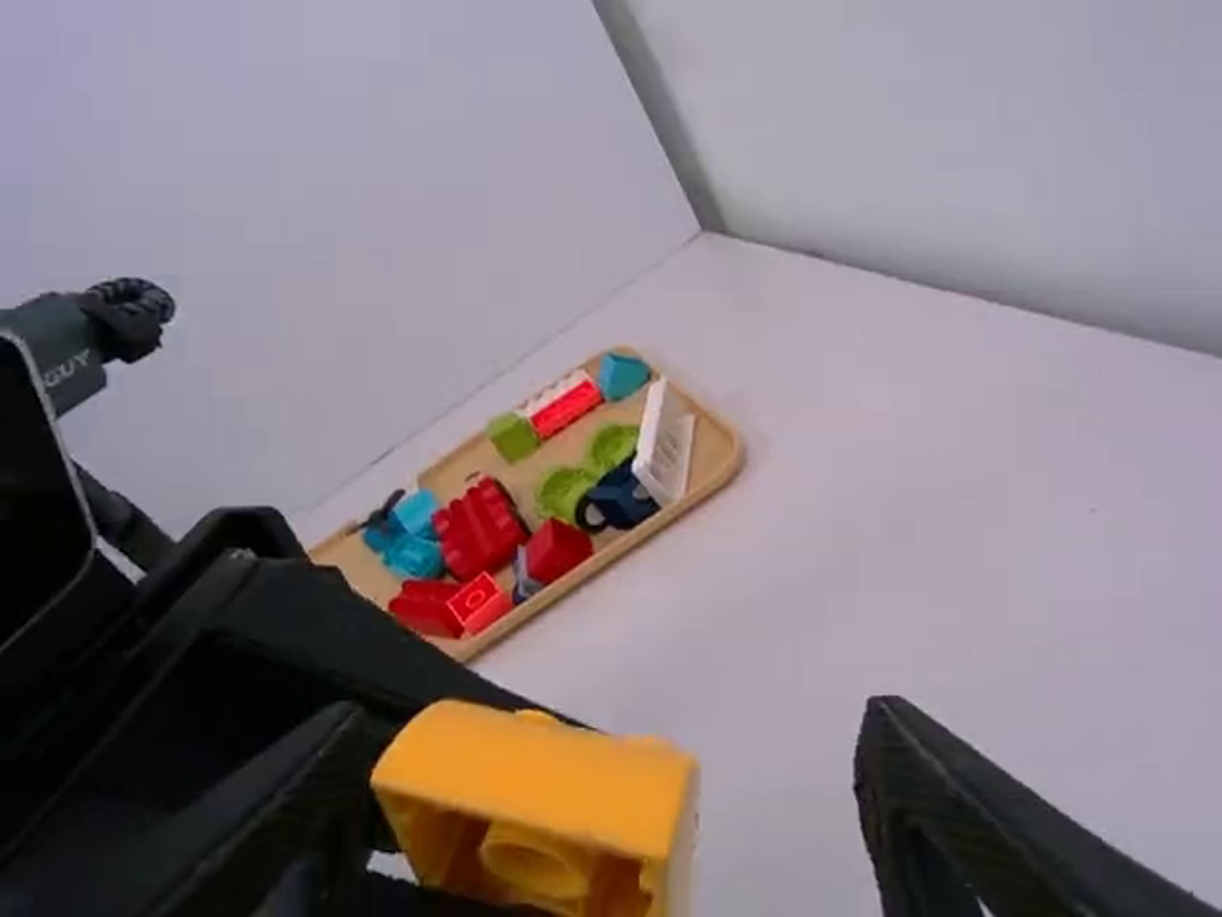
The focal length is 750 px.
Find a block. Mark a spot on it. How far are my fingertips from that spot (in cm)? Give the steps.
Where the fingertips would meet: at (618, 742), depth: about 9.5 cm
Block: at (510, 430), depth: about 62.1 cm
Forward = object depth - fingertip depth = 62.1 - 9.5 = 52.6 cm
Right of the fingertips: about -8.6 cm
Down from the fingertips: about -6.5 cm
Total distance = sqrt(forward^2 + right^2 + down^2) = sqrt(52.6^2 + (-8.6)^2 + (-6.5)^2) = 53.7 cm
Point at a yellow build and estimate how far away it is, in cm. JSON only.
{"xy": [531, 810], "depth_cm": 7.2}
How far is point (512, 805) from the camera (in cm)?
7.3
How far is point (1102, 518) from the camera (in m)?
0.326
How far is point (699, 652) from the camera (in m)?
0.383
